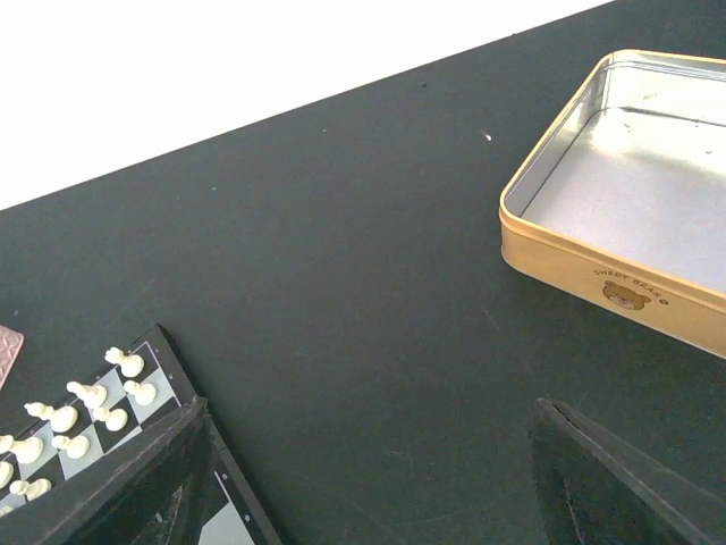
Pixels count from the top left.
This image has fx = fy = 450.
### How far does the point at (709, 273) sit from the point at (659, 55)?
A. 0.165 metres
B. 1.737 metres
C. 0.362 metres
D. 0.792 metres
A

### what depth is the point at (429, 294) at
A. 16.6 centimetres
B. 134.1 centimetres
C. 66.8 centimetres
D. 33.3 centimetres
D

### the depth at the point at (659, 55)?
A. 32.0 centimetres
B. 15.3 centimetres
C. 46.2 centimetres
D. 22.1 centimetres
A

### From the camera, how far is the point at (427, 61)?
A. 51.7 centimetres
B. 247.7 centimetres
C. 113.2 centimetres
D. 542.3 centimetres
A

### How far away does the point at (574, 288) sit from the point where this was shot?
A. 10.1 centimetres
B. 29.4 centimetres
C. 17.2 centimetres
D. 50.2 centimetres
B

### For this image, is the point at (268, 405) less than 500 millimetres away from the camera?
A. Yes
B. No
A

